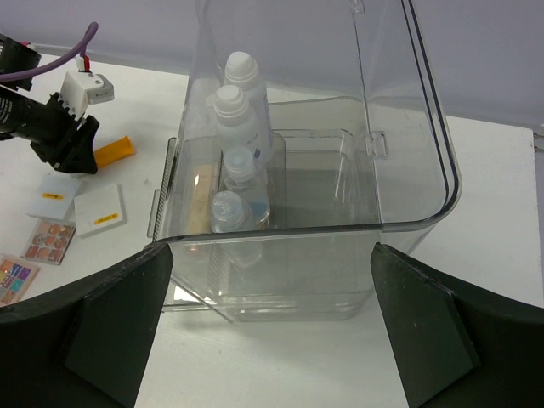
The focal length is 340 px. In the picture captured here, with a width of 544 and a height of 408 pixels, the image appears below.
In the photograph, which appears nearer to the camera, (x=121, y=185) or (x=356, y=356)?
(x=356, y=356)

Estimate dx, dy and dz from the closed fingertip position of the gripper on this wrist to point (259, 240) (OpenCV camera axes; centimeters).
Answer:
(-0.5, 0.0, 3.3)

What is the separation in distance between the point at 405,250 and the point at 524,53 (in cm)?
47.3

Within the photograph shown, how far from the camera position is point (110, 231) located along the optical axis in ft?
1.772

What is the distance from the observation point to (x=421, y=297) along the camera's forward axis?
9.7 centimetres

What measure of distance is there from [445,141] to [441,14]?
1.312ft

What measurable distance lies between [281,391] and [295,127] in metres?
0.343

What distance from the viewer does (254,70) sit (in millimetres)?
315

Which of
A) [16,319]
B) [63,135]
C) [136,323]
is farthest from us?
[63,135]

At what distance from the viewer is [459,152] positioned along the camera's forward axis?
54.7 centimetres

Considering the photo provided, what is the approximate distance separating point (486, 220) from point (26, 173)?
780 millimetres

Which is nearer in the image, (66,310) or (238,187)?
(66,310)

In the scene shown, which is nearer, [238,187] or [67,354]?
[67,354]

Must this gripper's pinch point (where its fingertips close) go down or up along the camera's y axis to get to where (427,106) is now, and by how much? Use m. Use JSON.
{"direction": "up", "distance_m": 0.079}

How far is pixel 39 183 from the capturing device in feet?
1.953

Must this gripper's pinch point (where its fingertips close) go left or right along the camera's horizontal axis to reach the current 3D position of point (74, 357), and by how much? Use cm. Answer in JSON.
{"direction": "left", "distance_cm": 4.6}

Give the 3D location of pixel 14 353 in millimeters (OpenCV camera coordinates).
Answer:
(-46, 27, 60)

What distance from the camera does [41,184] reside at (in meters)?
0.593

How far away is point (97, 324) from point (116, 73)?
750 mm

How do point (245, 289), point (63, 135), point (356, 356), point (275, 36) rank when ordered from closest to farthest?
point (245, 289) < point (275, 36) < point (356, 356) < point (63, 135)

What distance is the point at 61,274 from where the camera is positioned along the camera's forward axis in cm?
51.3

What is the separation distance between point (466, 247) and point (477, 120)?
0.792 feet

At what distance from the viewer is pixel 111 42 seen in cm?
71.0

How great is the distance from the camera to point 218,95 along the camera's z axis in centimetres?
30.1

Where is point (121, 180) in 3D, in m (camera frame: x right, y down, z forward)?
(-0.257, -0.039, 0.583)

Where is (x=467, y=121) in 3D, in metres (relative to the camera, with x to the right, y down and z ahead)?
(0.343, -0.141, 0.574)

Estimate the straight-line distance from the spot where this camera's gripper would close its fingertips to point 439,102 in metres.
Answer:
0.134
